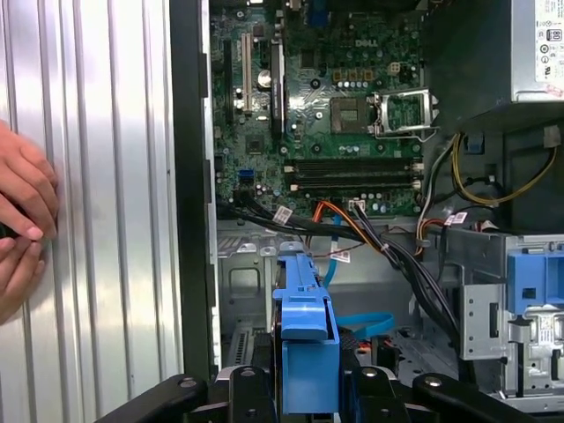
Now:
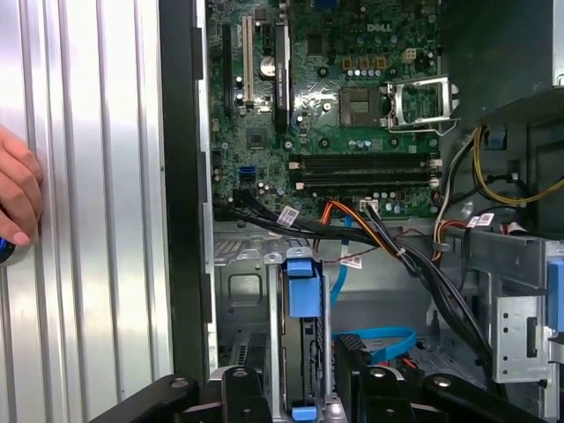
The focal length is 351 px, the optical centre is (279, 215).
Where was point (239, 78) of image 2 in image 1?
[238, 90]
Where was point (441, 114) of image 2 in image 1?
[423, 122]
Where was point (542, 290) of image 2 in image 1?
[503, 279]
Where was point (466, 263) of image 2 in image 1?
[443, 258]
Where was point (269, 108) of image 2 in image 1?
[266, 117]
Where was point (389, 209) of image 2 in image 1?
[375, 208]
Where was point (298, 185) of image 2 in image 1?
[292, 187]
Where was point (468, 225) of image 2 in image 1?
[445, 223]
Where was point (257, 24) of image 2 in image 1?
[255, 40]
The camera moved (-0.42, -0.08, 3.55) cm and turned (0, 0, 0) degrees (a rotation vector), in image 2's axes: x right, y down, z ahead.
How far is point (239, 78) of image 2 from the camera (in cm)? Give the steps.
Match in image 1: (238, 90)
Lens distortion: small
Corrected for the turn = (238, 90) rotated by (0, 0, 0) degrees = (238, 90)
Disparity in y = 90 - 78 = 12 px
Pixels from centre = 90 - 215 = -125 px
Depth = (focal length · move down - pixels from centre · move ahead) / disparity = (351 · (-0.08) - (-125) · 3.55) / 12 = (-28.08 - (-443.75)) / 12 = 415.67 / 12 = 34.6 cm
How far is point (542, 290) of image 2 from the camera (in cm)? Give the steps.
Match in image 1: (503, 279)
Lens distortion: small
Corrected for the turn = (503, 279) rotated by (0, 0, 0) degrees = (503, 279)
Disparity in x = 503 - 542 = -39 px
Pixels from centre = 503 - 279 = 224 px
Depth = (focal length · move right - pixels from centre · move ahead) / disparity = (351 · (-0.42) - 224 · 3.55) / (-39) = (-147.42 - 795.2) / (-39) = -942.62 / (-39) = 24.2 cm
